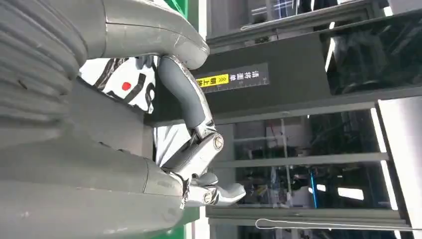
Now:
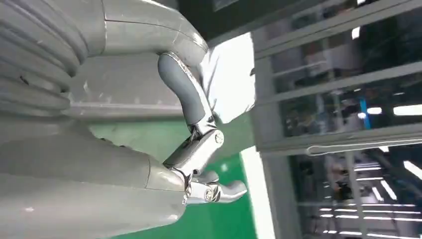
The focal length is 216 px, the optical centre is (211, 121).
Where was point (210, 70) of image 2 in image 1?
[166, 142]
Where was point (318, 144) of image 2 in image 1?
[267, 217]
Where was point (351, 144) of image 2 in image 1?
[297, 222]
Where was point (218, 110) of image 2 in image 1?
hidden
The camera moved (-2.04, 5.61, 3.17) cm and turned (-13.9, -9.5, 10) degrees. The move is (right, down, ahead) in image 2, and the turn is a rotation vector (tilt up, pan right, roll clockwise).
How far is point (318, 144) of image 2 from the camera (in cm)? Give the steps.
Same point in image 1: (267, 217)
Lens distortion: small
Without the rotation = (267, 217) rotated by (13.9, 9.5, -10) degrees = (313, 150)
Parallax in y = 150 - 144 = 6 px, too small to triangulate
Estimated depth ~ 218.2 cm
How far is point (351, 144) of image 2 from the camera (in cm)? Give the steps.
Same point in image 1: (297, 222)
Lens distortion: small
Without the rotation = (297, 222) rotated by (13.9, 9.5, -10) degrees = (346, 150)
Parallax in y = 150 - 144 = 6 px, too small to triangulate
Estimated depth ~ 199.4 cm
